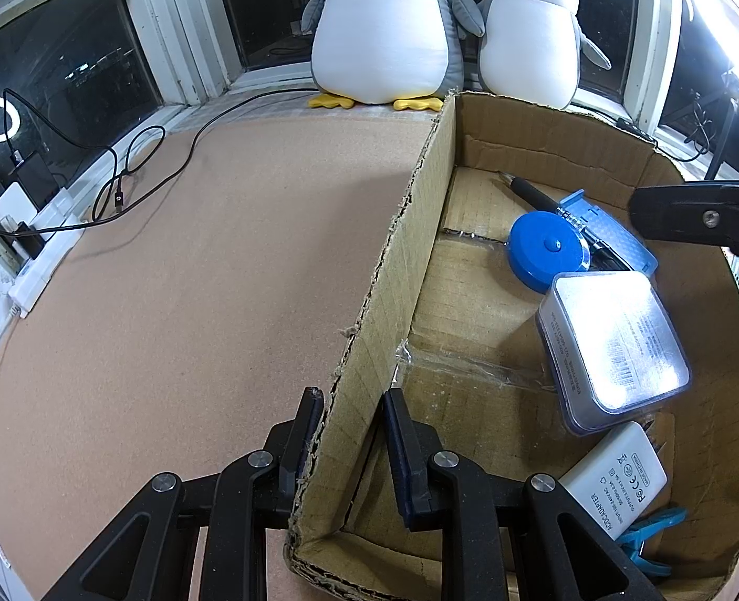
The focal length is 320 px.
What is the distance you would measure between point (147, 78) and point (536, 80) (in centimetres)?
57.9

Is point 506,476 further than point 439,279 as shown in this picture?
No

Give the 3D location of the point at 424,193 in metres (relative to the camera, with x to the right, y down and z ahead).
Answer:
(0.025, -0.048, 0.138)

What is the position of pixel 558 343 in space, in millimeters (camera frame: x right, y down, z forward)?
(82, 18, 123)

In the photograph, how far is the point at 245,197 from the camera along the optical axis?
235 mm

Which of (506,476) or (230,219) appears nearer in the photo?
(506,476)

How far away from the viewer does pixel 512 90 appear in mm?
284

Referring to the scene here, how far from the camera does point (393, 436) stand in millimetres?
92

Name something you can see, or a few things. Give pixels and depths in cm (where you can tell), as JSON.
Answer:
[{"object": "blue round tape measure", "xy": [549, 253], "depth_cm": 15.3}, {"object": "black pen", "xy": [535, 193], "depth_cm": 18.6}, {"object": "blue phone stand", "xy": [614, 232], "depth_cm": 16.6}, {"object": "open cardboard box", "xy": [404, 248], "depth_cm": 12.0}, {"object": "white power adapter", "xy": [614, 479]}, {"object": "clear labelled case", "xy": [614, 343]}]

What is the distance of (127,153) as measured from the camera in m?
0.33

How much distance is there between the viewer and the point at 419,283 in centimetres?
15.8

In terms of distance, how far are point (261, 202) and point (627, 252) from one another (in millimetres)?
259

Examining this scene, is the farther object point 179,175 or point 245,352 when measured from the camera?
point 179,175

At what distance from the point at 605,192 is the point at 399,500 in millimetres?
251

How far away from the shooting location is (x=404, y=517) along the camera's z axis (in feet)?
0.23

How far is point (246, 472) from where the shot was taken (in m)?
0.07

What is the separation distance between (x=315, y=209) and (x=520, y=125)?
0.525ft

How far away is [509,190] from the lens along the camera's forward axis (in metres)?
0.20
